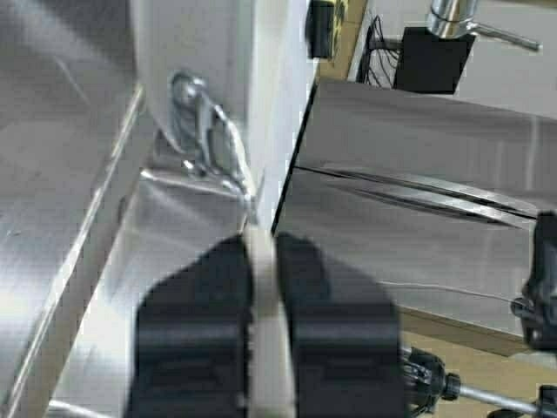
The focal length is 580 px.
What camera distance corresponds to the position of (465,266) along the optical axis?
207.9 centimetres

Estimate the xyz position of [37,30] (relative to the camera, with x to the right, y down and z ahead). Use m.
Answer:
(-0.168, -0.136, 0.402)

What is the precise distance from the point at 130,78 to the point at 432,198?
1822 millimetres

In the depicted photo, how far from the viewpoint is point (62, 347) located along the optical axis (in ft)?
1.17

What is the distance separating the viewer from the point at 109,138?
0.39 metres

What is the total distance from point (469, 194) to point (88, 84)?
1875 mm

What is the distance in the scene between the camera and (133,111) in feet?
1.31

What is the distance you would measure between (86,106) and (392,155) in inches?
76.06

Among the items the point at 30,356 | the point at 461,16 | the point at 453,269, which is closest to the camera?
the point at 30,356

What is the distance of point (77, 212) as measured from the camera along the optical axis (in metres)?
0.37

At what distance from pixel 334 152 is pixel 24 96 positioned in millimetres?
1906

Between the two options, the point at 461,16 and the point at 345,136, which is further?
the point at 345,136

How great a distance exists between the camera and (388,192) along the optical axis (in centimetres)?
213.1

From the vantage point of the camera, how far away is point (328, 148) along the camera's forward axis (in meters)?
2.26

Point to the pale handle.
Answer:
[262, 349]

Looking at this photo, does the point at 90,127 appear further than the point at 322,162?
No

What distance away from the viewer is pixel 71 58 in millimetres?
402

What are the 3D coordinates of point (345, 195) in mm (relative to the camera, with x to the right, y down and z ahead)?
(249, -115, 2180)
